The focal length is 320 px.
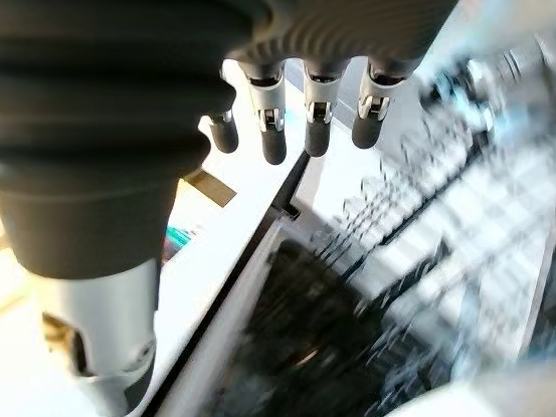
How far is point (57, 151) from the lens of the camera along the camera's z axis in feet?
0.169

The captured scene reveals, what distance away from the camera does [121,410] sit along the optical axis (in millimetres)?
93

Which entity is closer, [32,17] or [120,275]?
[32,17]

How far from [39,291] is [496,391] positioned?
210mm

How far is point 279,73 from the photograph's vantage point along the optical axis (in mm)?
145

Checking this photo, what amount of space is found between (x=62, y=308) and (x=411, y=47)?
0.104 metres

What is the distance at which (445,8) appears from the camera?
7.3 cm

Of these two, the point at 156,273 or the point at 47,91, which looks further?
the point at 156,273

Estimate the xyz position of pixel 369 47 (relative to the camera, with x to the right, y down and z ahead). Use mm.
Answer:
(22, -39, 82)

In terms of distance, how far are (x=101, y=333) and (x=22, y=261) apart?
2.4cm

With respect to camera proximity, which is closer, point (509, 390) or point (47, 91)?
point (47, 91)

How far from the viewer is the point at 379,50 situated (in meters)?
0.083

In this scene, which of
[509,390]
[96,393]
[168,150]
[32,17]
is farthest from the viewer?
[509,390]

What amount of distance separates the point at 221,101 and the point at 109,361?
7.1 centimetres

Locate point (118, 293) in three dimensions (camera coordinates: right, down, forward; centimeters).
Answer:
(-3.7, 2.0, 7.3)

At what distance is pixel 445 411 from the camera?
0.164 metres

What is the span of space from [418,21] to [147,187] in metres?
0.069

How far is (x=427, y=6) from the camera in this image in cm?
7.0

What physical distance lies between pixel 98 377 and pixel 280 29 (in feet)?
0.315

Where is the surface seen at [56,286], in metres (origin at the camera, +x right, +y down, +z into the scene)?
(-0.048, 0.017, 0.067)

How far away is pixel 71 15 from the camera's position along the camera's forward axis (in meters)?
0.041

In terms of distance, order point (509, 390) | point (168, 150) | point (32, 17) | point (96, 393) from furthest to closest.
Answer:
point (509, 390)
point (96, 393)
point (168, 150)
point (32, 17)

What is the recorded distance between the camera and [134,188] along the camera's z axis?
6.0cm
